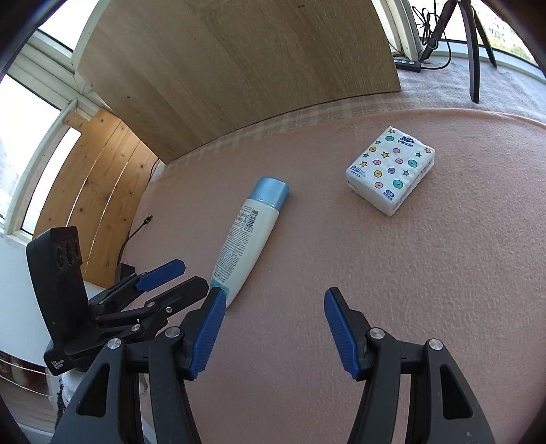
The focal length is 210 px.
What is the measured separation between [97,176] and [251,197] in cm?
49.0

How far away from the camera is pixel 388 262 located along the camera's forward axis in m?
0.150

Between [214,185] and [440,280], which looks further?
[214,185]

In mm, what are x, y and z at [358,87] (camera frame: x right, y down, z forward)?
(115, -204, 217)

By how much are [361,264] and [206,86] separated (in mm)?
344

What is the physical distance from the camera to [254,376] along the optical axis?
172 millimetres

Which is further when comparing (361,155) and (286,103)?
(286,103)

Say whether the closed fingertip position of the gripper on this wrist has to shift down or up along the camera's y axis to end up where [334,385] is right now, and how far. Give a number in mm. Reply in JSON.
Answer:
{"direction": "down", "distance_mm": 84}

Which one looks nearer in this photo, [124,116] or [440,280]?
[440,280]

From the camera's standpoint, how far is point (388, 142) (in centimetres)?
15.4

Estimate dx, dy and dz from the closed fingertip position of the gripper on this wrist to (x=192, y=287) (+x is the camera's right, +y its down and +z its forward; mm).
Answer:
(-65, 3, 26)

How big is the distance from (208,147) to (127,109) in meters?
0.236

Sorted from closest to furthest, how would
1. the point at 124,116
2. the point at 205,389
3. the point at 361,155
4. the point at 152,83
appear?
the point at 361,155, the point at 205,389, the point at 152,83, the point at 124,116

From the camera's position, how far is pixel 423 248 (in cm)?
13.8

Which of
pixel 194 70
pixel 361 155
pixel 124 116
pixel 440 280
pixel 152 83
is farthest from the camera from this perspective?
pixel 124 116

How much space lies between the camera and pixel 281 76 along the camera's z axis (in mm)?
236

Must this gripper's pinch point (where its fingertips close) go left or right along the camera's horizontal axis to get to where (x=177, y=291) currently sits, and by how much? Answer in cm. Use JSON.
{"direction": "left", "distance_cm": 7.5}

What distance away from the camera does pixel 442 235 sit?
0.428 feet

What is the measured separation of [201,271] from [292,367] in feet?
0.546

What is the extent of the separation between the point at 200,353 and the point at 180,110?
1.353 feet

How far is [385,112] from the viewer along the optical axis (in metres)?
0.197

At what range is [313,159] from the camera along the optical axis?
0.753ft

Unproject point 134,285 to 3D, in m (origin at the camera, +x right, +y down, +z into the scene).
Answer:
(-0.150, 0.052, 0.186)

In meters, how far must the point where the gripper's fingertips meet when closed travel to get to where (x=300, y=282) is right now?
0.061

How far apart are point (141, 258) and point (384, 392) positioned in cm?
46.2

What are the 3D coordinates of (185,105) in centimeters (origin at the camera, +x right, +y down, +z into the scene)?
(-16.4, -24.4, 31.0)

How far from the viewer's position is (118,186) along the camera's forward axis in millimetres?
446
